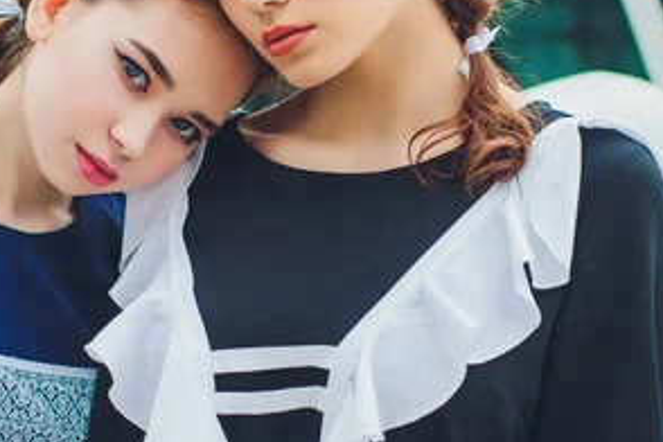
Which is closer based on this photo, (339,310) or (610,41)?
(339,310)

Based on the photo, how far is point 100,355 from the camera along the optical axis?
4.80ft

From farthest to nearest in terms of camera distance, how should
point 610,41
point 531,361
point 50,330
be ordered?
point 610,41, point 50,330, point 531,361

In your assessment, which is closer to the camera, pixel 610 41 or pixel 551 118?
pixel 551 118

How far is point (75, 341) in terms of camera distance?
63.5 inches

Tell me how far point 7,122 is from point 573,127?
697 mm

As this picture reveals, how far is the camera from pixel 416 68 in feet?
4.84

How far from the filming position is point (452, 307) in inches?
52.3

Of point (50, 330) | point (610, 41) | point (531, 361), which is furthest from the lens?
point (610, 41)

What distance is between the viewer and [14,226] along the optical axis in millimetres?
1630

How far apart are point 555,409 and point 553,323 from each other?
0.08 meters

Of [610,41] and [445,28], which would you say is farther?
[610,41]

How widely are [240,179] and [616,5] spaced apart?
955 millimetres

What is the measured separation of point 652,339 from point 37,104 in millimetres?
720

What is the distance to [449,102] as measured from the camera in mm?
1474

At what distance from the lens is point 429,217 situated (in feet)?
4.61

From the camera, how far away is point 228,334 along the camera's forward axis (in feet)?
4.63

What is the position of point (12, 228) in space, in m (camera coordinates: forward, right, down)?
(1.62, -0.37, 0.01)

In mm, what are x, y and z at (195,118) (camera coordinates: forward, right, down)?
(1517, -150, -112)

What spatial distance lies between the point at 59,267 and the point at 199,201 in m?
0.23

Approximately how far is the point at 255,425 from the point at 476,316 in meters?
0.26

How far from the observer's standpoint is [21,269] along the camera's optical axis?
1.60 meters

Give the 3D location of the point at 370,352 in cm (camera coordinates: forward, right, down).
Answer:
(135, 4, 13)
